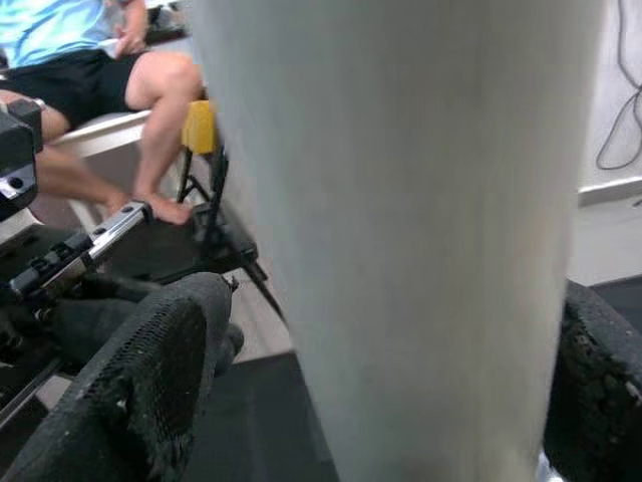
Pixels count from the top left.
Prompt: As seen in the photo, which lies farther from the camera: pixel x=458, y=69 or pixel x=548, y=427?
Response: It would be pixel x=548, y=427.

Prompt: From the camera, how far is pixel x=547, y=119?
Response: 39 mm or so.

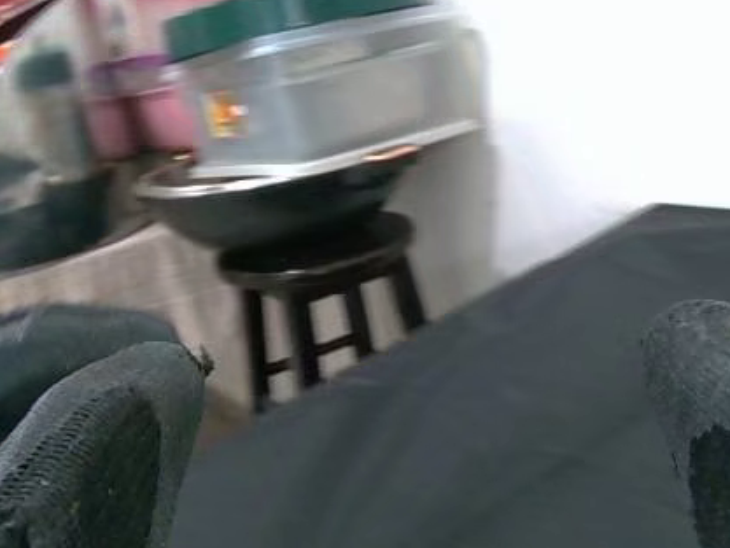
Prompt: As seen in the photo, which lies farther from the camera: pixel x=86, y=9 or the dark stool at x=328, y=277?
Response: It would be pixel x=86, y=9.

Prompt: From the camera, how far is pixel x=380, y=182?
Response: 810 mm or so.

